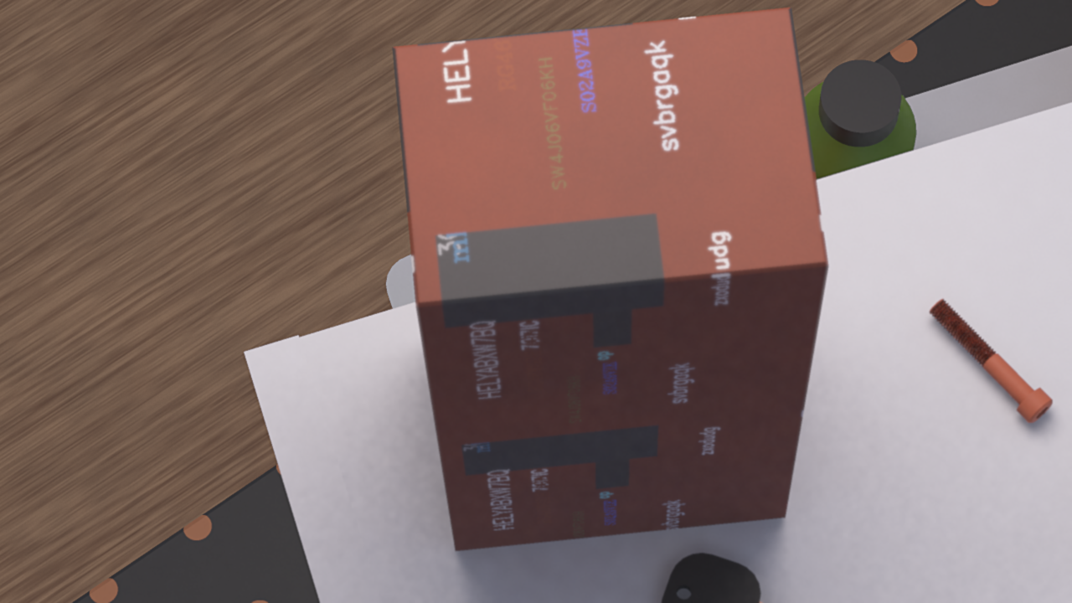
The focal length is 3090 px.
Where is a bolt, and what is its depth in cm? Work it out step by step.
Position in the image: (993, 363)
Edges: (934, 305), (1043, 414)
Size in the image = sqrt((1043 - 934)^2 + (414 - 305)^2) = 154 px
True size: about 4.3 cm
Depth = focal length * true size / size in the image = 3090 * 4.3 / 154 = 86.3 cm
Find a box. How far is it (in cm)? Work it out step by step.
Position in the image: (613, 272)
Edges: (416, 299), (826, 258)
Size in the image = sqrt((826 - 416)^2 + (299 - 258)^2) = 412 px
True size: about 9.1 cm
Depth = focal length * true size / size in the image = 3090 * 9.1 / 412 = 68.2 cm
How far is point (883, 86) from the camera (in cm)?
115.0
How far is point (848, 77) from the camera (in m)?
1.152
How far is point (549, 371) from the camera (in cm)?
72.8
